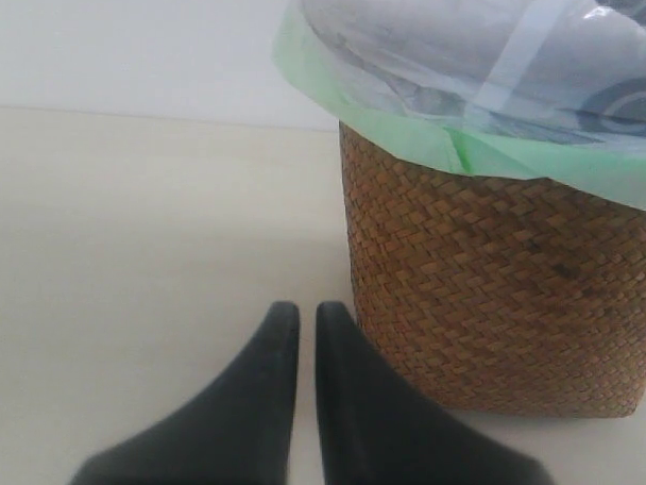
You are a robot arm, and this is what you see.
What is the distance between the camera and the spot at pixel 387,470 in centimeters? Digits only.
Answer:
5.8
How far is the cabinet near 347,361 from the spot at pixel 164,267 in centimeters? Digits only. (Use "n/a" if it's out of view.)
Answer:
n/a
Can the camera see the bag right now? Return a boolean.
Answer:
true
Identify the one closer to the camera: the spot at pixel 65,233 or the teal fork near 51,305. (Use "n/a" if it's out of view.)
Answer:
n/a
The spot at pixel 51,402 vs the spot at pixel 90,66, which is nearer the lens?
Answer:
spot at pixel 51,402
